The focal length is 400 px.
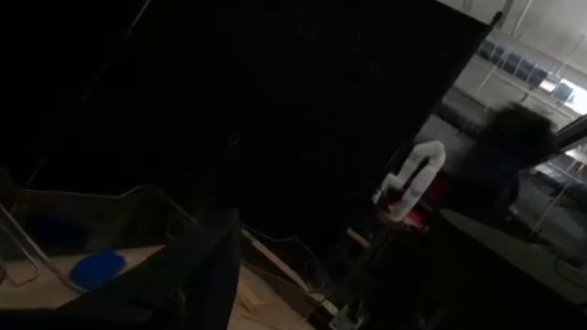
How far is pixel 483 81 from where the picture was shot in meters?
3.71

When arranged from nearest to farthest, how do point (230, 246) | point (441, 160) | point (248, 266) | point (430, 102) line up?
point (230, 246), point (248, 266), point (430, 102), point (441, 160)

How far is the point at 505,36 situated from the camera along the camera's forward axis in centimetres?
330.6

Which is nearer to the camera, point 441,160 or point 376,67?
point 376,67

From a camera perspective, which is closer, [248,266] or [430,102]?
[248,266]

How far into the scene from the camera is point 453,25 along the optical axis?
1271 mm

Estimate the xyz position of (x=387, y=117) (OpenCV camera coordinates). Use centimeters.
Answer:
(32.4, -16.4, 137.3)

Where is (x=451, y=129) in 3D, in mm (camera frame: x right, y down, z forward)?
(1530, -343, 3855)

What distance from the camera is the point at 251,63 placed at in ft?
4.62

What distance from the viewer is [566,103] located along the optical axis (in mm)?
3321

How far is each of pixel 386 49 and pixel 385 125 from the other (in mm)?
260

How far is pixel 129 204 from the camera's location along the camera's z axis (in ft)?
1.77

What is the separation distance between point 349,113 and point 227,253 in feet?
4.42

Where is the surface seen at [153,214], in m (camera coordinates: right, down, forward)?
(-0.203, 0.071, 0.586)

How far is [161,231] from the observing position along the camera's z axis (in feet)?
2.04

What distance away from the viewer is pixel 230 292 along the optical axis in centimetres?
9.4

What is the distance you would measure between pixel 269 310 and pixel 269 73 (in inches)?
35.92

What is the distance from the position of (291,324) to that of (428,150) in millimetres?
2237

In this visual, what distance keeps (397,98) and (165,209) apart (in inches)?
38.99

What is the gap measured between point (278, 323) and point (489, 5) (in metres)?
3.30

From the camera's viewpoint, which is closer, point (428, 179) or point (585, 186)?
point (428, 179)

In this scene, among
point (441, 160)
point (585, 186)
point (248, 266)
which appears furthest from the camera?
point (585, 186)

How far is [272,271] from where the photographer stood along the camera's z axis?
0.85m
